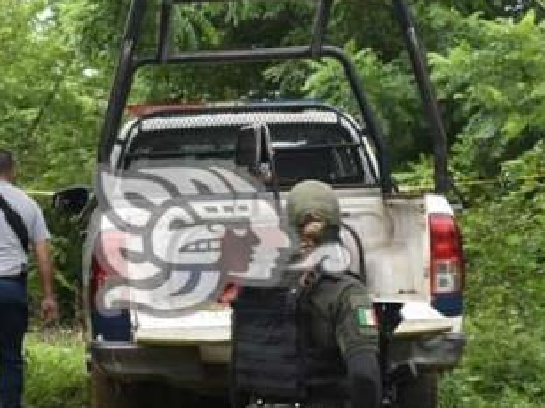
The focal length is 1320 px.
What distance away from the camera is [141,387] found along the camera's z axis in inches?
241

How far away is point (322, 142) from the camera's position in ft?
23.3

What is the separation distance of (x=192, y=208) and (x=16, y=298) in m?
1.62

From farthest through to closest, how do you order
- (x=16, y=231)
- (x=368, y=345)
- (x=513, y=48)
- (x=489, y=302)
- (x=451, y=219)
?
(x=513, y=48), (x=489, y=302), (x=16, y=231), (x=451, y=219), (x=368, y=345)

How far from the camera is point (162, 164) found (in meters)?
6.82

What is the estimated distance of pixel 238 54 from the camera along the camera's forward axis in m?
6.80

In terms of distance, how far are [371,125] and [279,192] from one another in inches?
43.1

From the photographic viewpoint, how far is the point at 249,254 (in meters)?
5.71

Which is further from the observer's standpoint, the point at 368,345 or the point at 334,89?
the point at 334,89

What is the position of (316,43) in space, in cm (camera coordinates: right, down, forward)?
(24, -88, 722)

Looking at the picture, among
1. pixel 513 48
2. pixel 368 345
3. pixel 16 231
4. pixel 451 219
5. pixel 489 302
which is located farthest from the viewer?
pixel 513 48

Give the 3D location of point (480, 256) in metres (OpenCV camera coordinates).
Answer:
(1.38, 0.35, 8.82)

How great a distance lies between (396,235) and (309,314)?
2249 mm

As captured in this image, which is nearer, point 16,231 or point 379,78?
point 16,231

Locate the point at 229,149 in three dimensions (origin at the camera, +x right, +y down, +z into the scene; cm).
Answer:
(-23, -29, 712)

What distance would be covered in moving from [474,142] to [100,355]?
8721 millimetres

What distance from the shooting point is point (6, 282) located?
23.0 feet

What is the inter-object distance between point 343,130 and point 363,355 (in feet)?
12.2

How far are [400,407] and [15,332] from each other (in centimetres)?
236

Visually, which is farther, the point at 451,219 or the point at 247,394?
the point at 451,219

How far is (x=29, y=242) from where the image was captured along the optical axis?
7180 millimetres

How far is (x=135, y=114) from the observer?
23.5 feet

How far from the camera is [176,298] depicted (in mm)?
5589
